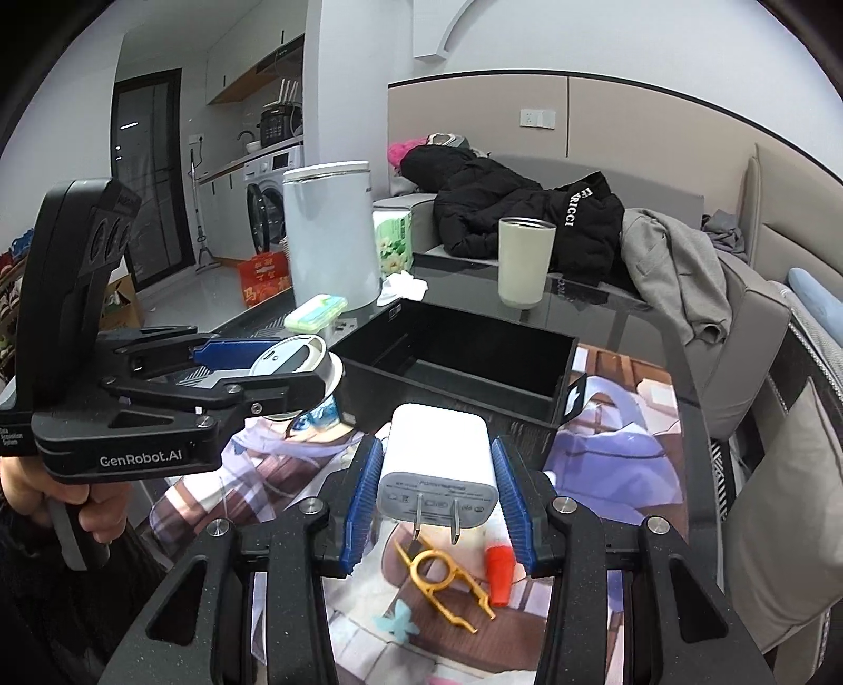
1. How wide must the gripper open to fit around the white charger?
3.8 cm
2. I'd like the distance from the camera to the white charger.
9.9 cm
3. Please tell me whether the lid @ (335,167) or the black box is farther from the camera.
the lid
